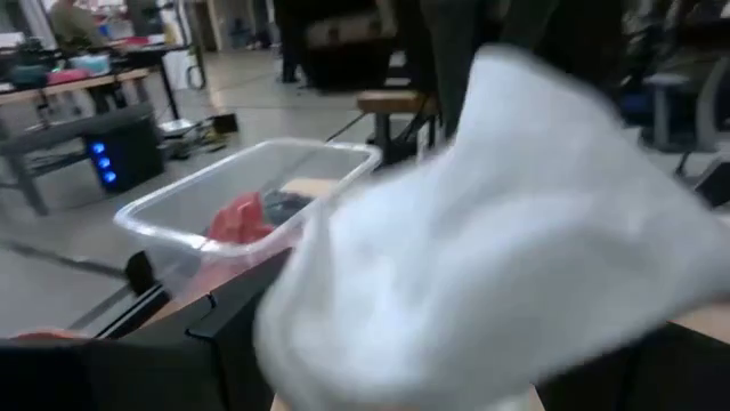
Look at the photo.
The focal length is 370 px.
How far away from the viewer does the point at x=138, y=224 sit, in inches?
12.8 inches
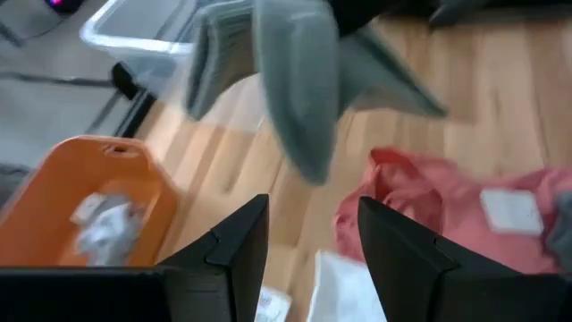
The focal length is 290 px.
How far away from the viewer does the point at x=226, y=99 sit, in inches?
14.8 inches
